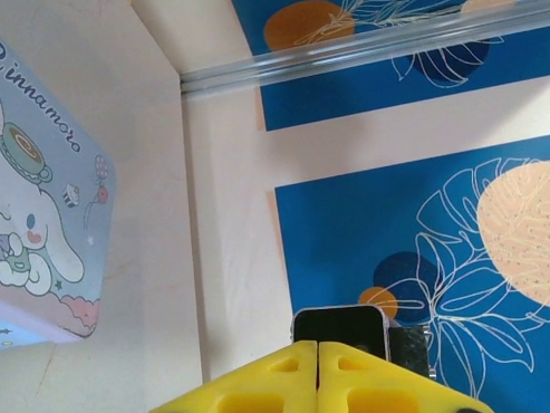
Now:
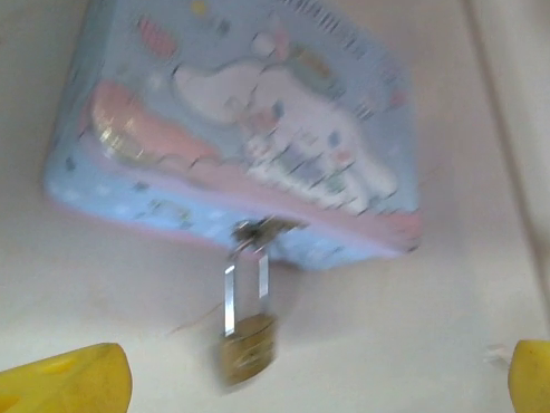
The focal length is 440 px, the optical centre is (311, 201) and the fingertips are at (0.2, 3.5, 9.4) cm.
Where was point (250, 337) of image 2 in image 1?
out of view
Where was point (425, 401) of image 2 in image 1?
out of view
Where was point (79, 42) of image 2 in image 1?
out of view
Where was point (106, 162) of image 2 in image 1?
out of view
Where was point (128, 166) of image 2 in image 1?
out of view
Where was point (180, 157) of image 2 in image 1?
out of view
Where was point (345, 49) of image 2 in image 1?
[62, 141]
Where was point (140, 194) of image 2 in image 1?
out of view
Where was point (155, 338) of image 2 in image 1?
out of view
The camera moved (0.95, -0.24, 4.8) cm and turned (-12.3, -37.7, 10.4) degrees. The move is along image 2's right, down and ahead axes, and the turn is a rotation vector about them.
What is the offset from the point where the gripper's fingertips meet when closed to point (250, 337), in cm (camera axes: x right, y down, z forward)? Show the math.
Match in image 1: out of view, so can't triangulate
Depth by eye ≈ 21.3 cm
Right of the camera = (x - centre x) × depth / focal length = (250 - 311) × 21.3 / 440 = -3.0 cm
Down from the camera = (y - centre y) × depth / focal length = (337 - 201) × 21.3 / 440 = 6.6 cm
Offset = (right, down, depth) - fingertips = (-3.0, 6.6, 21.3) - (0.2, 3.5, 9.4) = (-3.2, 3.1, 11.9) cm
Would the fingertips close on that exact spot? no
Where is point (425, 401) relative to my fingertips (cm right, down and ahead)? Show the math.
Match in image 1: out of view, so can't triangulate
Depth by eye ≈ 32.4 cm
Right of the camera = (x - centre x) × depth / focal length = (425 - 311) × 32.4 / 440 = 8.4 cm
Down from the camera = (y - centre y) × depth / focal length = (401 - 201) × 32.4 / 440 = 14.7 cm
Offset = (right, down, depth) - fingertips = (8.4, 14.7, 32.4) - (0.2, 3.5, 9.4) = (8.2, 11.2, 23.0) cm
Would the fingertips close on that exact spot? no
